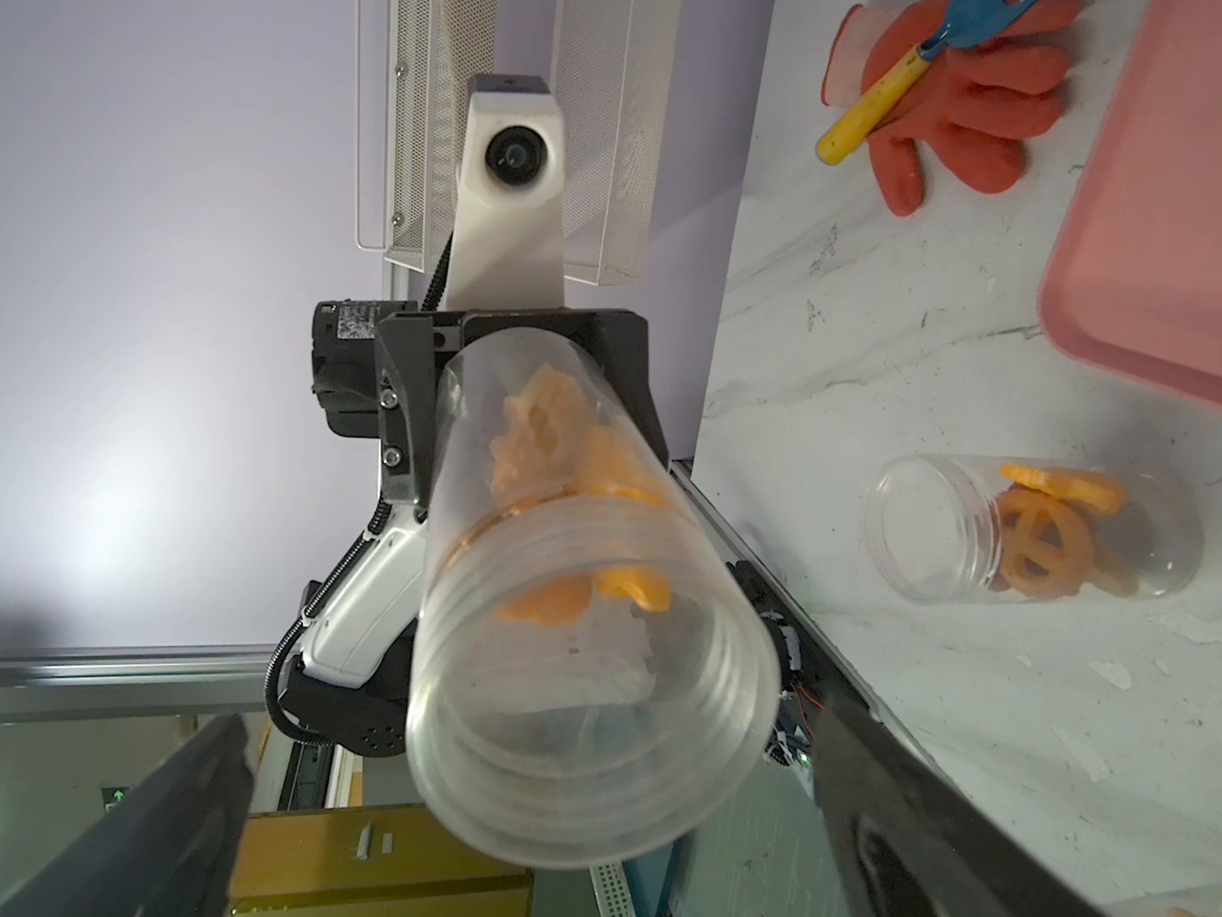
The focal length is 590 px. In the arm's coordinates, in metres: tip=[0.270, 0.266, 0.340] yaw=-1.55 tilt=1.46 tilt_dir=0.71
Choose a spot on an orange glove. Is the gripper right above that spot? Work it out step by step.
Orange glove: at (984, 101)
Spot straight below the gripper: (583, 740)
Gap right in the image ≈ -0.103 m (measured in the arm's xy plane; from this camera angle, the point appears right of the landing spot)
Gap up in the image ≈ 0.313 m
Image right, in the arm's axes = (cos(yaw), sin(yaw)) = (cos(-1.55), sin(-1.55)) = (0.021, -1.000)
Image up, in the arm's axes = (-sin(yaw), cos(yaw)) = (1.000, 0.021)
Move = gap right × image right + gap up × image up = -0.103 × (0.021, -1.000) + 0.313 × (1.000, 0.021) = (0.311, 0.110) m
Goal = tip + move = (0.270, 0.266) + (0.311, 0.110) = (0.581, 0.376) m
Length of the move = √(0.311² + 0.110²) = 0.330 m
Lined up (within 0.02 m)? 0.330 ≥ 0.02, so no
